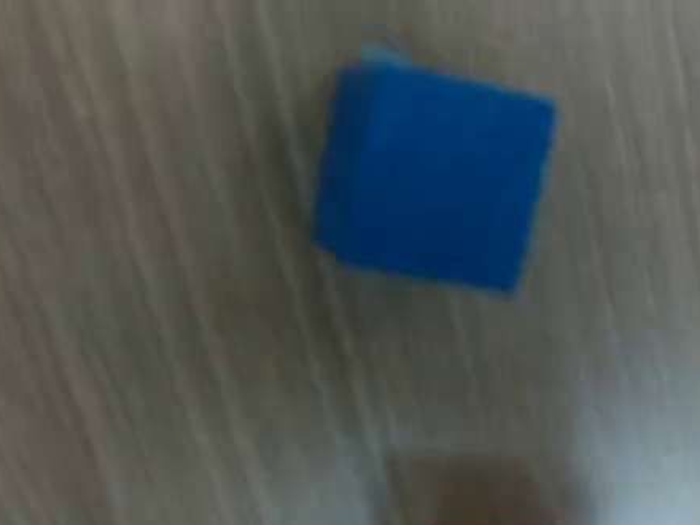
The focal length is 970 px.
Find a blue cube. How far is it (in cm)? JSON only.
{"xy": [435, 158], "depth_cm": 12.7}
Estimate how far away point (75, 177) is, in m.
0.148
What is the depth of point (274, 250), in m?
0.154
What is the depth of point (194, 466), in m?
0.163
